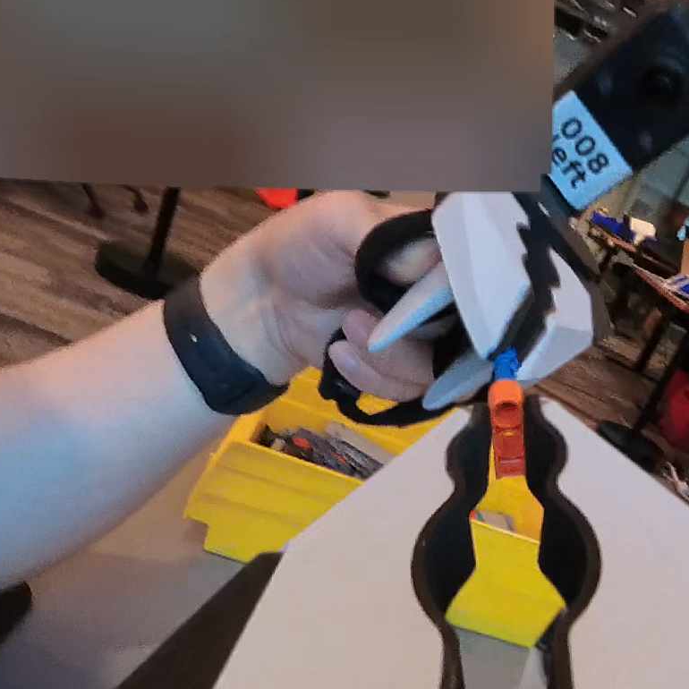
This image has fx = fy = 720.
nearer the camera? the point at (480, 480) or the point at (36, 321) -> The point at (480, 480)
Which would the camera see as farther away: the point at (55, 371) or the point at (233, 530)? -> The point at (233, 530)
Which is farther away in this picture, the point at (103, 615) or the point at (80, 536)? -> The point at (103, 615)
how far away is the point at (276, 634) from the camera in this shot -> 8.2 cm
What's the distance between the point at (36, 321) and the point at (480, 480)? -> 253.3 cm
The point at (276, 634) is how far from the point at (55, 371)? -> 31.1 cm
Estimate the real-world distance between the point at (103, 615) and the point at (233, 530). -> 10.2 cm
